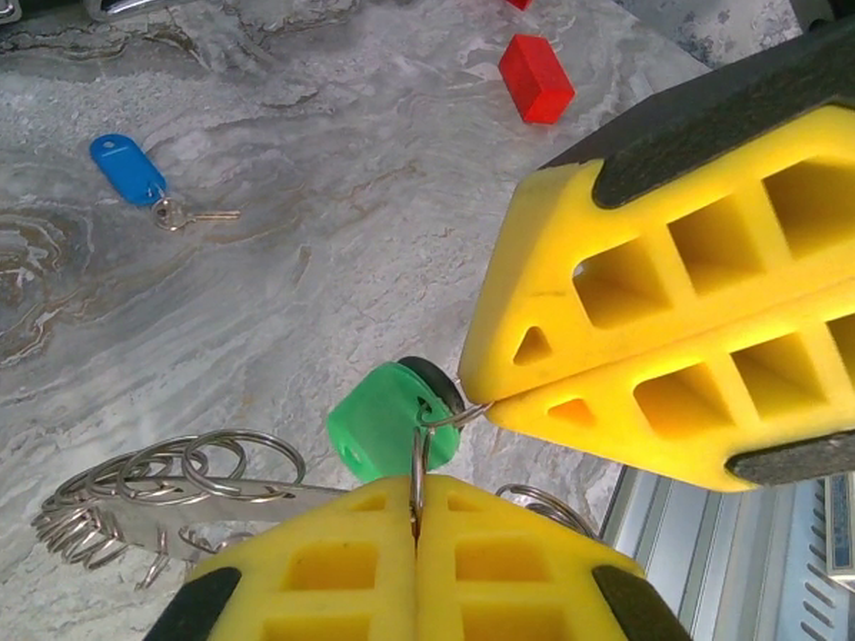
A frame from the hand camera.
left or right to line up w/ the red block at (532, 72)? right
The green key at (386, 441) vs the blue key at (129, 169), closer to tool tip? green key
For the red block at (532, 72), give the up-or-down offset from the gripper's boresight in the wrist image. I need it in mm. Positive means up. +46
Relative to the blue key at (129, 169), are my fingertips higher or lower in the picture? lower
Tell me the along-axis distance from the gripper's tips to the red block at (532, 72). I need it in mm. 358
